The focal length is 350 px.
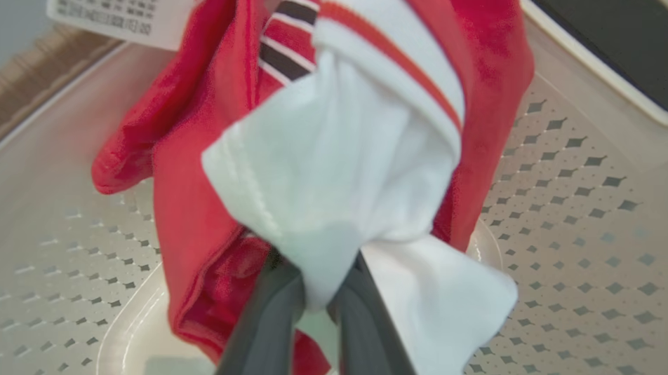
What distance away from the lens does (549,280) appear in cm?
21.4

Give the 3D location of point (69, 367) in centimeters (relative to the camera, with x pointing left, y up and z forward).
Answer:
(12.1, -8.3, 14.1)

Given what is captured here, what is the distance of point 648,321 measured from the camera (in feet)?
0.526

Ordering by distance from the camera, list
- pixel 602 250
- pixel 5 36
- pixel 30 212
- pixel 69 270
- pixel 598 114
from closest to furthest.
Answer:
pixel 30 212, pixel 69 270, pixel 598 114, pixel 602 250, pixel 5 36

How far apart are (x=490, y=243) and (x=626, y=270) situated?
3.10 inches

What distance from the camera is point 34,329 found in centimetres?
11.5

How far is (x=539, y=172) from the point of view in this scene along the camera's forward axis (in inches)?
7.60

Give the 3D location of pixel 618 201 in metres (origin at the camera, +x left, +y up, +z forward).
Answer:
(-0.136, -0.007, 0.171)

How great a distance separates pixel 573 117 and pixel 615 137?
0.018 metres

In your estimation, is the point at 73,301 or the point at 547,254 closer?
the point at 73,301

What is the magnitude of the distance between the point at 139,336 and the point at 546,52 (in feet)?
0.840

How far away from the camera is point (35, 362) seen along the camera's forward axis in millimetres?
120

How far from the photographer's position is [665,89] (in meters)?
0.262

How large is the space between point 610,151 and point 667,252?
0.053m

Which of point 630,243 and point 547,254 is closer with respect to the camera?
point 630,243

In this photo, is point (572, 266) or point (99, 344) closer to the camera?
point (99, 344)

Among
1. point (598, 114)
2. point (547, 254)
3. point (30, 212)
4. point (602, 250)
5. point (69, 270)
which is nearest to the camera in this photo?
point (30, 212)

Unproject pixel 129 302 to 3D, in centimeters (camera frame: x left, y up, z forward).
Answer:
(11.1, -6.2, 17.4)

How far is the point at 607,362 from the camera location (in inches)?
6.54

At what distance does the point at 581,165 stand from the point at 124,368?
10.67 inches

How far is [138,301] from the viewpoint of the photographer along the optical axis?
0.182m

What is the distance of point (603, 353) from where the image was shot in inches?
6.69

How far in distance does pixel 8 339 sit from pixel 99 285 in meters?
0.041
